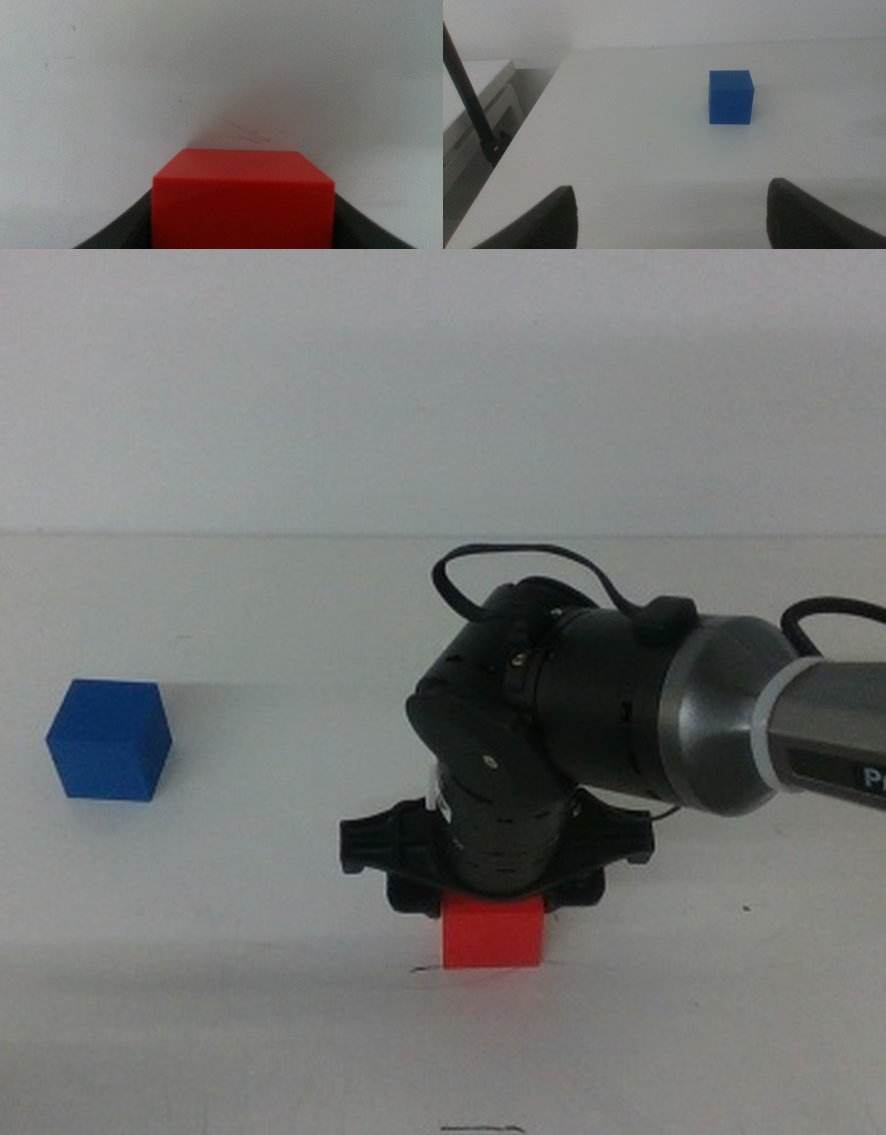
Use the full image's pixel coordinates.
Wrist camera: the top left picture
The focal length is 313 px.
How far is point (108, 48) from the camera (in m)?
0.135
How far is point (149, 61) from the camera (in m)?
0.135
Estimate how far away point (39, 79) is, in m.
0.138
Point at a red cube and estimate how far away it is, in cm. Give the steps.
Position in the image: (243, 200)
Edges: (151, 198), (334, 198)
Span in pixels = 334 - 151 = 183 px
Actual span ≈ 5.3 cm
Distance from the camera = focal length * actual span / span in pixels = 313 * 5.3 / 183 = 9.1 cm
